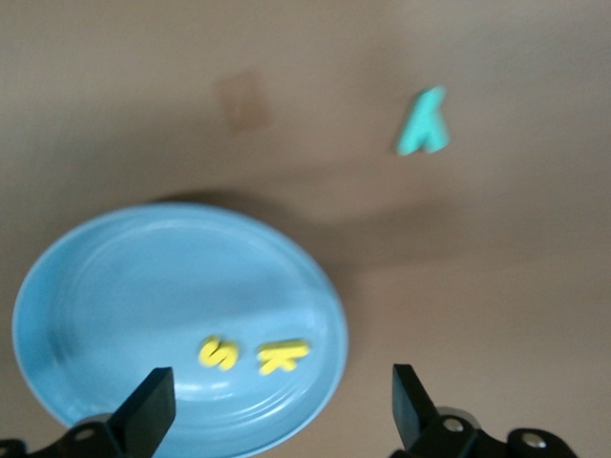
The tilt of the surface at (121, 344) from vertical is 85 degrees.
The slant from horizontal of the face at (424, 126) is 6 degrees.
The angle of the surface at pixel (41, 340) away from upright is 53 degrees.
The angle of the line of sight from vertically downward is 22 degrees.
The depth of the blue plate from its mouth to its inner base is 2 centimeters.
